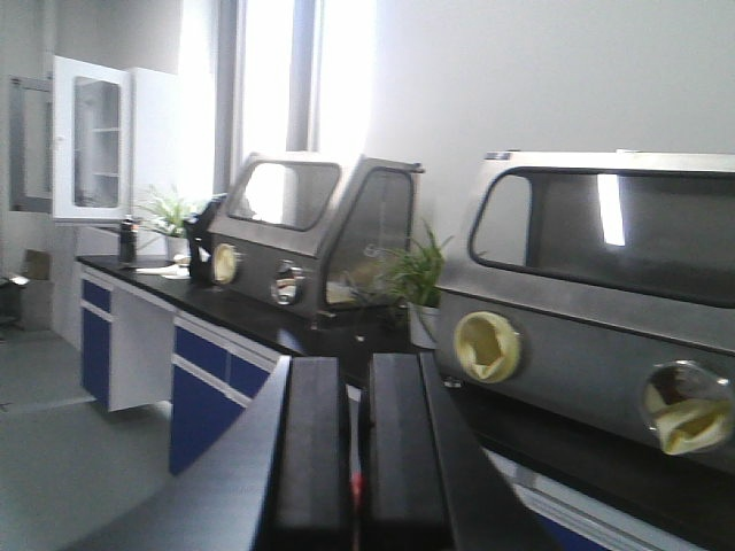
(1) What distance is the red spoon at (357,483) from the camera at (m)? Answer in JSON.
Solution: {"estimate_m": 0.09}
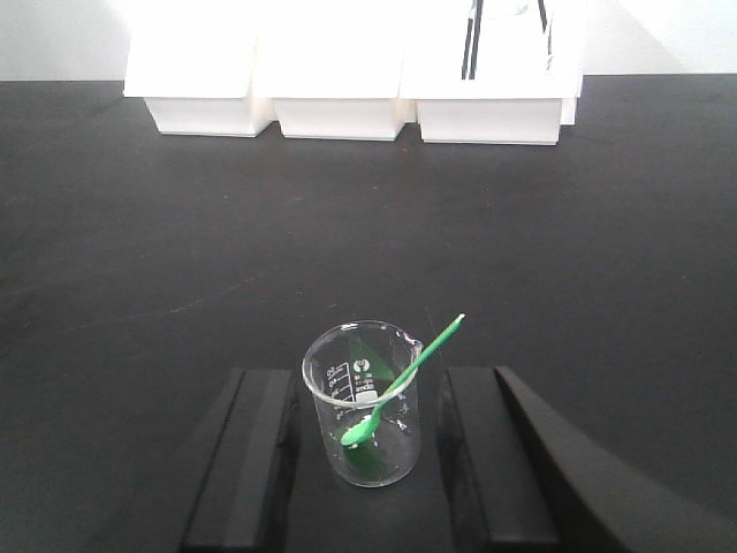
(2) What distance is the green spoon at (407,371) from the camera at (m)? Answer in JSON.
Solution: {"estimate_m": 0.23}
